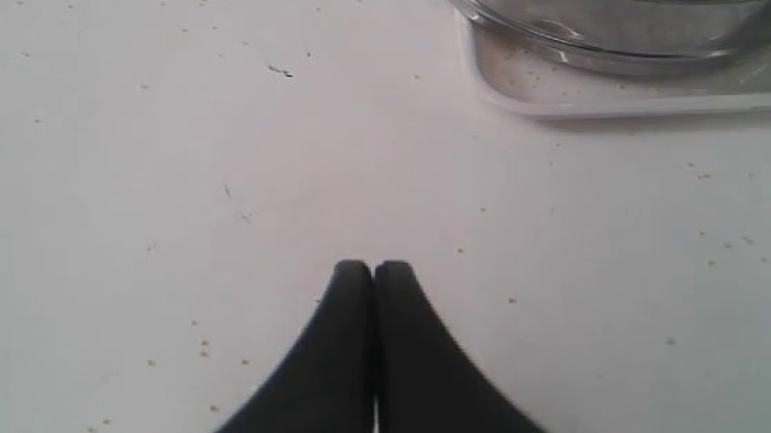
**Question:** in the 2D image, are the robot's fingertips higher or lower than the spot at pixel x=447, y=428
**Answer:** higher

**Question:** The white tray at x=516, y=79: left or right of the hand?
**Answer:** right

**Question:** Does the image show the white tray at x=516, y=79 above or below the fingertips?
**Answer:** above

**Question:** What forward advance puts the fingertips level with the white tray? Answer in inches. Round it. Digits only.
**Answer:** 8

